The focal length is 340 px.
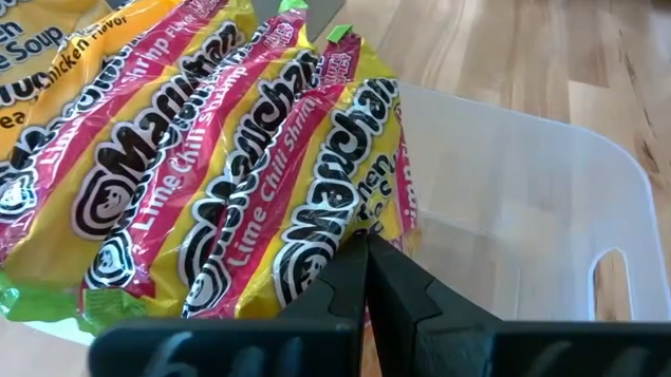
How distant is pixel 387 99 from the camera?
0.112 meters

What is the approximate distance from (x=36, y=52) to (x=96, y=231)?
13.0cm

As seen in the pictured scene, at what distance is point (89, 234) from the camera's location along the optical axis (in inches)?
3.75

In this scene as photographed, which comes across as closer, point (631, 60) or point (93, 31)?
point (93, 31)

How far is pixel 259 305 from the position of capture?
7.9 cm

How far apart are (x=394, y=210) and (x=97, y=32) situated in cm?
13.1

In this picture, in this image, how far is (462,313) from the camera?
6.0 cm

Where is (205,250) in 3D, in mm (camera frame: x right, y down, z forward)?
(-34, 16, 89)

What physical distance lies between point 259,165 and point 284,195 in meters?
0.011

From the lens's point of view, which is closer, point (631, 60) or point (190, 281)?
point (190, 281)

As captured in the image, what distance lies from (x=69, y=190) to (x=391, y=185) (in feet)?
0.302

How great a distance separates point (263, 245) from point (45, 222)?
58mm

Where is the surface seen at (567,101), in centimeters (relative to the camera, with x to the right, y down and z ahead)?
(18.5, -6.9, 27.0)

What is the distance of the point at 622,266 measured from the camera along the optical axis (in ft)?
0.624

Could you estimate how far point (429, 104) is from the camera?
267 millimetres

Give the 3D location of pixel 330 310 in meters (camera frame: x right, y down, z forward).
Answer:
(-0.001, 0.022, 0.060)

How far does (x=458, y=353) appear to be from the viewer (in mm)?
45

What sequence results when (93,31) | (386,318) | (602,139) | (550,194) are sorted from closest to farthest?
(386,318) → (93,31) → (550,194) → (602,139)

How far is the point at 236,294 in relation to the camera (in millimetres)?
82

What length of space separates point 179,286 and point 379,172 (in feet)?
0.210

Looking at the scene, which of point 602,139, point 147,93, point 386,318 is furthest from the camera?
point 602,139

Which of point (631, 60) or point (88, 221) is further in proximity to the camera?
point (631, 60)

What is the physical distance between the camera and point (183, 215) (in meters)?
0.091
